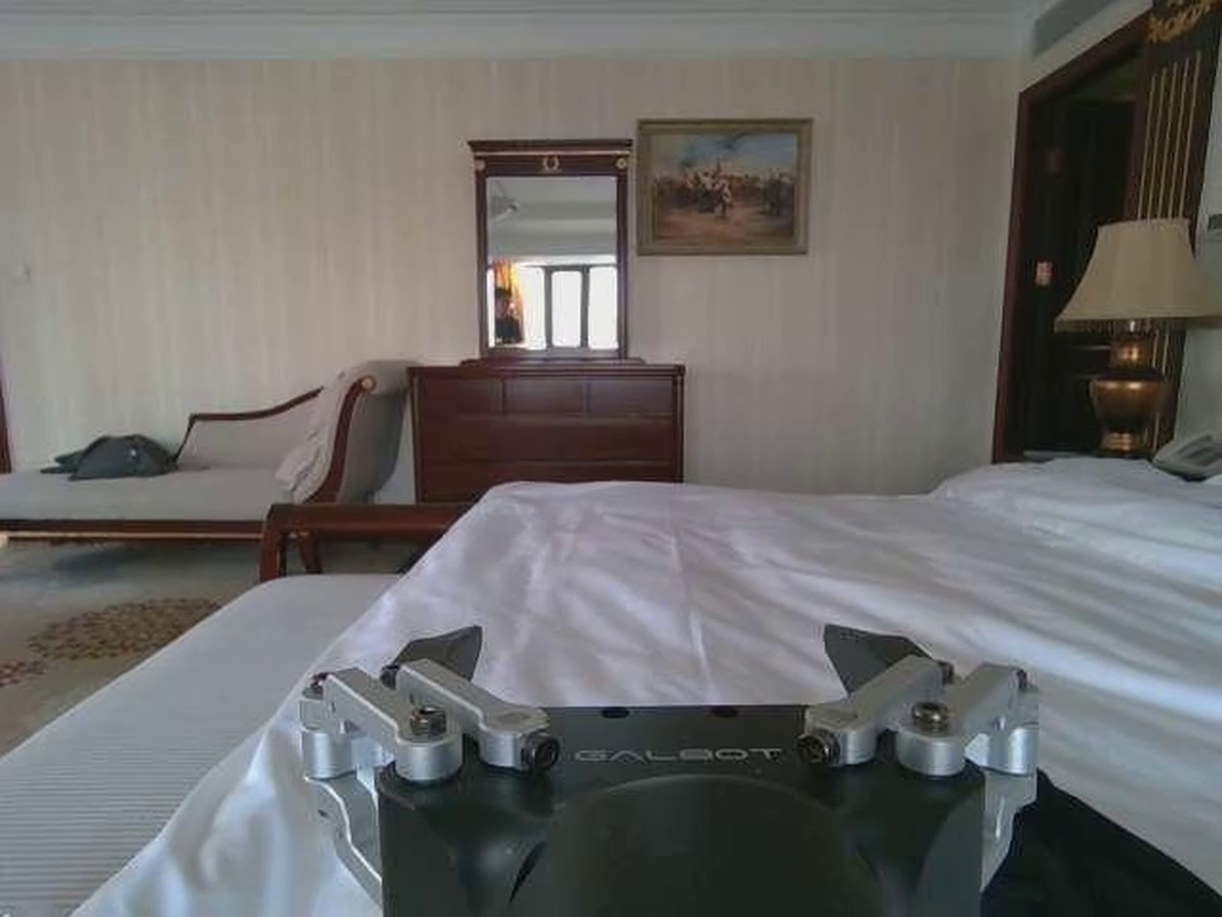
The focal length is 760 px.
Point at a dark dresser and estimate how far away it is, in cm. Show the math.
Pixel: (493, 421)
Endpoints: (413, 431), (682, 431)
Span in the image = 682 - 413 = 269 px
Real span ≈ 112.1 cm
Depth = focal length × real span / span in the image = 760 × 112.1 / 269 = 316.7 cm
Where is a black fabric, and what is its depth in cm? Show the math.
Pixel: (111, 457)
Endpoints: (55, 460), (168, 454)
Span in the image = √((168 - 55)² + (460 - 454)²) = 113 px
Real span ≈ 50.2 cm
Depth = focal length × real span / span in the image = 760 × 50.2 / 113 = 337.6 cm
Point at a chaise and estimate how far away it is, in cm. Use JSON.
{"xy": [325, 447], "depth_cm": 292.2}
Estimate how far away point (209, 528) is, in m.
2.934
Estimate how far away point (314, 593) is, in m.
1.512
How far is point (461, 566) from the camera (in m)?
1.125
